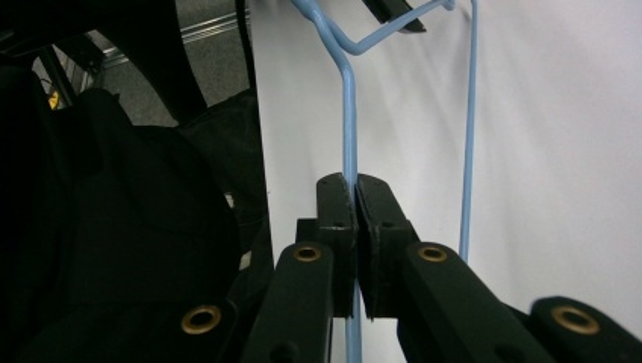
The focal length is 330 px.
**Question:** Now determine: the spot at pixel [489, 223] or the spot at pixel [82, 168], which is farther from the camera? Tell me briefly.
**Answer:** I think the spot at pixel [82, 168].

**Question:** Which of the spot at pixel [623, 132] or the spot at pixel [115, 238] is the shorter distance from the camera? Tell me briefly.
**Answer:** The spot at pixel [623, 132] is closest.

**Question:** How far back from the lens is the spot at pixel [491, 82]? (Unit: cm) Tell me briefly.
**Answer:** Its depth is about 24.3 cm.

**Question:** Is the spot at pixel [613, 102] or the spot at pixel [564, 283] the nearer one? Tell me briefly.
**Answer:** The spot at pixel [564, 283] is in front.

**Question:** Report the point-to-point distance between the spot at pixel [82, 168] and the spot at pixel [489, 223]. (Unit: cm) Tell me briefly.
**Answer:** The distance is about 31.8 cm.

